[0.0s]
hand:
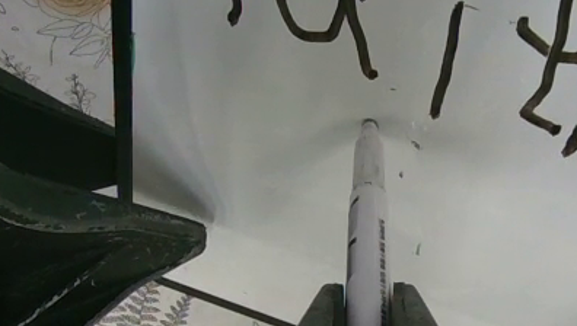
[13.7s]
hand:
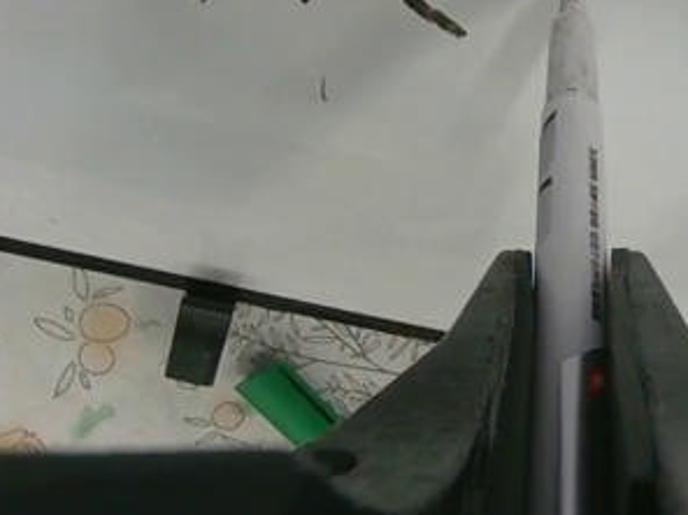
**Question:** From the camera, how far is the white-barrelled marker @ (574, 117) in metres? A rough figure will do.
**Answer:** 0.15

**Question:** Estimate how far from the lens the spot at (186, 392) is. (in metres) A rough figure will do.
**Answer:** 0.31

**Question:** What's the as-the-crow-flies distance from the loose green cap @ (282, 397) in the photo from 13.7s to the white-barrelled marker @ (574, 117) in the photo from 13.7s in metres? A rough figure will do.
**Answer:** 0.17

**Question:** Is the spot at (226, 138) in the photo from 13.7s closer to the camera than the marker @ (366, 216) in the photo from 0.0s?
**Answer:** No

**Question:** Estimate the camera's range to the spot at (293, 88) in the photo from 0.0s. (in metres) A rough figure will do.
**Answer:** 0.18

